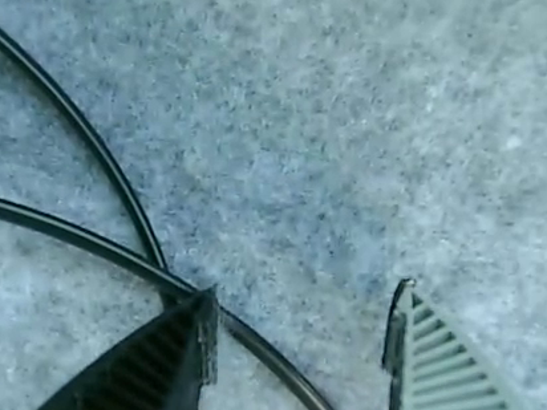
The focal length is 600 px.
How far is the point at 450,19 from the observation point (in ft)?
0.404

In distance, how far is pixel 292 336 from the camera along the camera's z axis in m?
0.132

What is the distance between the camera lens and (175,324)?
11.3 cm

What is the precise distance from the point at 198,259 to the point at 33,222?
0.035 meters

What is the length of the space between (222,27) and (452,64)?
4.7cm

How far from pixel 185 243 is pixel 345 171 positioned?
3.7cm

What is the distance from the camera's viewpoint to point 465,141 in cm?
12.7

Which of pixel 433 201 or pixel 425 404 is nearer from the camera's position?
pixel 425 404

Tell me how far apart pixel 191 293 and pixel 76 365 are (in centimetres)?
3.2

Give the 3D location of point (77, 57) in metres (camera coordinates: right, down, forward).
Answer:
(-0.039, -0.030, 0.120)

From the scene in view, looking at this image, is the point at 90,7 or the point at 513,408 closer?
the point at 513,408

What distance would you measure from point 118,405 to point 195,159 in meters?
0.052

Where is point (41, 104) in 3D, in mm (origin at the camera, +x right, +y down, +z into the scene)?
(-47, -21, 121)

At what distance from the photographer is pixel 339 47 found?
0.403 ft

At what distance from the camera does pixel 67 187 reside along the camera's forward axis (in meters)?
0.124

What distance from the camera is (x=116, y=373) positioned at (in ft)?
0.326

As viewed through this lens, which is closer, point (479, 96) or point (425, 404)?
point (425, 404)

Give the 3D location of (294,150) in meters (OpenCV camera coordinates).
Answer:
(0.004, -0.011, 0.125)

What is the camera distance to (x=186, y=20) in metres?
0.120

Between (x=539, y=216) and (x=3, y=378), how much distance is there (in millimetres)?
122

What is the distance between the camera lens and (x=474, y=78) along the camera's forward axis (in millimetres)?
125
